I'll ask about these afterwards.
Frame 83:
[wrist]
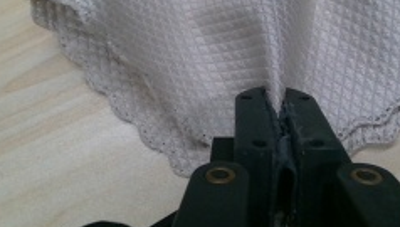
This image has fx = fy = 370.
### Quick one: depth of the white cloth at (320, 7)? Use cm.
11.0

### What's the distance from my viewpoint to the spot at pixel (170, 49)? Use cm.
10.4

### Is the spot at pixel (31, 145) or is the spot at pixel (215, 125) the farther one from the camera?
spot at pixel (31, 145)

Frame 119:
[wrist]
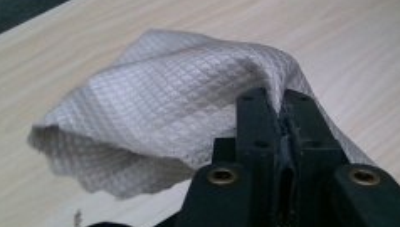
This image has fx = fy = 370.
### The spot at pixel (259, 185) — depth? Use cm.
8.0

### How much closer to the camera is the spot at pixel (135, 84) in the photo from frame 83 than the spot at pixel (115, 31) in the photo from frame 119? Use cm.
26.1

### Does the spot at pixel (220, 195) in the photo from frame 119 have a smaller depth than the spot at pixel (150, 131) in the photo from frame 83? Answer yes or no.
yes

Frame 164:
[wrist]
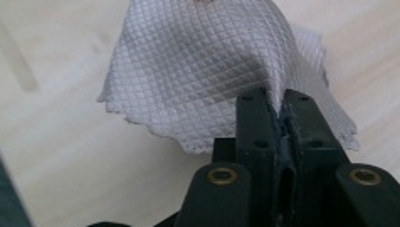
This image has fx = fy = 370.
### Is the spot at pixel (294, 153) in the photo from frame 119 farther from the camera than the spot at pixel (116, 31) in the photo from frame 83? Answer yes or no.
no

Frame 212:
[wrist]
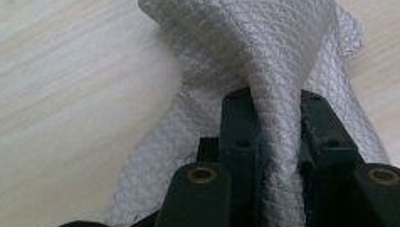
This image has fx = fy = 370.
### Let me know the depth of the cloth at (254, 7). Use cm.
8.7

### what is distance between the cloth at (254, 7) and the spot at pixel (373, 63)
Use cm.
6.6

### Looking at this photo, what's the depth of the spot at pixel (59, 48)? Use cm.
13.2

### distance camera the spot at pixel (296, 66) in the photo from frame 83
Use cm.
10.5

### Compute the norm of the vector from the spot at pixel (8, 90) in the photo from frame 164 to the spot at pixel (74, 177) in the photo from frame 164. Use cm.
6.7

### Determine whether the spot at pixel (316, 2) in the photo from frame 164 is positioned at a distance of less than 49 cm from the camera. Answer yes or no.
yes

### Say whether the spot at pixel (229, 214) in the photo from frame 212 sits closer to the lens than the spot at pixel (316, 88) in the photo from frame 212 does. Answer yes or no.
yes

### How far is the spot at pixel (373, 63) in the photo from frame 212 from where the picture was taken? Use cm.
12.7

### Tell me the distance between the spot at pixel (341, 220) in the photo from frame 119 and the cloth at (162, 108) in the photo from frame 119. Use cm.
7.3

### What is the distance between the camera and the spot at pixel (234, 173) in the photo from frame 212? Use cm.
7.8

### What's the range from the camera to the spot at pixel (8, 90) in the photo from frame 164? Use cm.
22.6

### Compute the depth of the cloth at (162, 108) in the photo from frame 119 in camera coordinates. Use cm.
12.5

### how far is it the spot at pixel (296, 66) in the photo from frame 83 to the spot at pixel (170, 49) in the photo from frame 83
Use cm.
3.7

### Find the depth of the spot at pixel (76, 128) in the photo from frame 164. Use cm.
21.7

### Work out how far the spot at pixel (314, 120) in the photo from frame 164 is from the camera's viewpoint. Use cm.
8.9

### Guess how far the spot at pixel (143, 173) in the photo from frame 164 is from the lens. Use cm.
20.9

